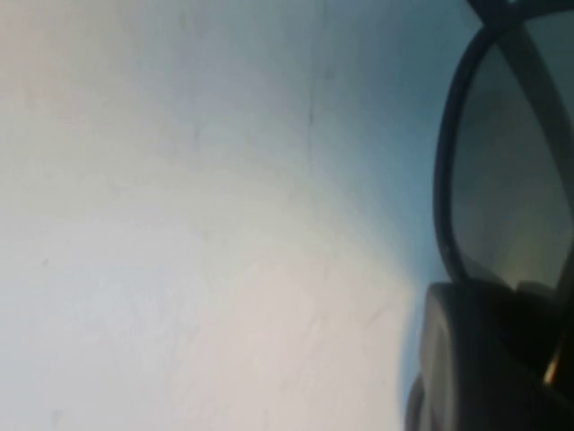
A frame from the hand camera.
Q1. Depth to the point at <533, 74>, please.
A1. about 0.118 meters

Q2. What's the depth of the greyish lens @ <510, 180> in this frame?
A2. about 0.126 meters

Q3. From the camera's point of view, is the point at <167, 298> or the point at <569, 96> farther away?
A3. the point at <167, 298>

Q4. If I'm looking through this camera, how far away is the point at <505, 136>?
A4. about 0.124 meters

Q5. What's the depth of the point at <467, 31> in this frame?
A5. about 0.118 meters

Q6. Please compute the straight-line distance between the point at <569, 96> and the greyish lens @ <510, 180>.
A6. about 0.021 meters

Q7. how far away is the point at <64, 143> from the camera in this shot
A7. about 0.124 meters

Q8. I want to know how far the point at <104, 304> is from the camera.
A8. about 0.139 meters

